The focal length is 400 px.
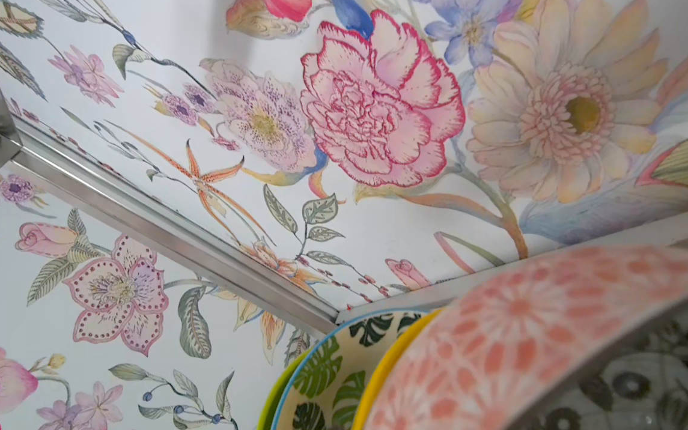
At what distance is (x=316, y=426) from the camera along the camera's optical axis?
18.4 cm

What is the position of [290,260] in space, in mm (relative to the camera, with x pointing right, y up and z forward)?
(-82, -65, 622)

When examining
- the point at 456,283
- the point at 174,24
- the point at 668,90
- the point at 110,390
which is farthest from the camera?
the point at 110,390

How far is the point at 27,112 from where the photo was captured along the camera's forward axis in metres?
0.59

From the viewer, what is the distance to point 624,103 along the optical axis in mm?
210

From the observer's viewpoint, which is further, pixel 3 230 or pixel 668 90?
pixel 3 230

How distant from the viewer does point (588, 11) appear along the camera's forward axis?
188 mm

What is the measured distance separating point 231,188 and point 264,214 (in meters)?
0.05

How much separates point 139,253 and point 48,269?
117 mm

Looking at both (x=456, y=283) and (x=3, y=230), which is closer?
(x=456, y=283)

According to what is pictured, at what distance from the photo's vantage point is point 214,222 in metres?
0.63

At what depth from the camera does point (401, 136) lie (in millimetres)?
308

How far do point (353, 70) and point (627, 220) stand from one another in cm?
20.7

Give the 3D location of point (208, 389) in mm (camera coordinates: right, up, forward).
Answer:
(-211, -255, 633)

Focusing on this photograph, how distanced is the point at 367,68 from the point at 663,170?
18.8 cm

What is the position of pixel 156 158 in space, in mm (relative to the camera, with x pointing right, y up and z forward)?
(-242, 68, 532)

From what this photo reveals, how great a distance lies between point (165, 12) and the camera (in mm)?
318

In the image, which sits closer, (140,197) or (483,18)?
(483,18)

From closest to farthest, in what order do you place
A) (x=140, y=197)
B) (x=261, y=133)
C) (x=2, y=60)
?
(x=261, y=133) → (x=2, y=60) → (x=140, y=197)

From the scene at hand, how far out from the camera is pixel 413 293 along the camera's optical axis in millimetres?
495

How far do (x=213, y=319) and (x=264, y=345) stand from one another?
9.4cm

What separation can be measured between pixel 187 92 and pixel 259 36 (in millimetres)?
128

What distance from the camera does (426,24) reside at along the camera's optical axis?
231 millimetres
